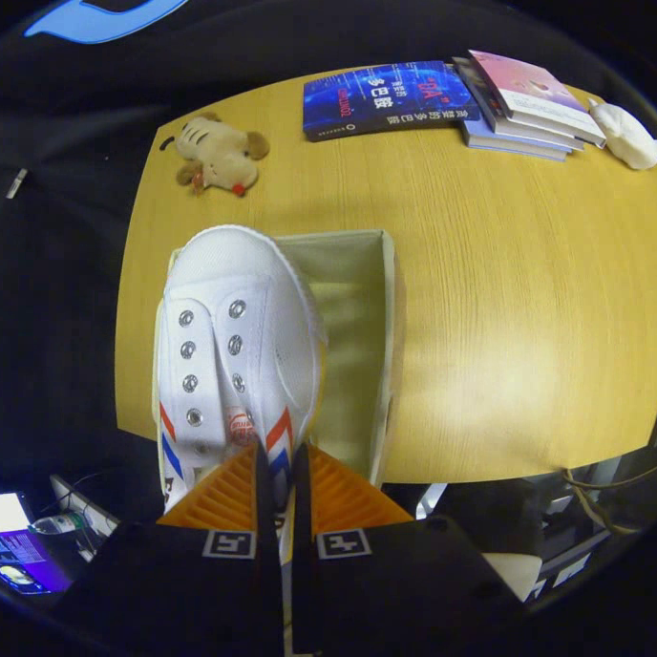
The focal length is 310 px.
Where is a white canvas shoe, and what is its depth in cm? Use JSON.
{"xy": [242, 345], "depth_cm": 13.3}
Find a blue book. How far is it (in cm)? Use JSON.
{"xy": [390, 106], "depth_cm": 31.7}
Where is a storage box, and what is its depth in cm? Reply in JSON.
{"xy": [351, 426], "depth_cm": 35.6}
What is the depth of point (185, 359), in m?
0.138
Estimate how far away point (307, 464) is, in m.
0.121
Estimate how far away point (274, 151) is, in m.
0.453
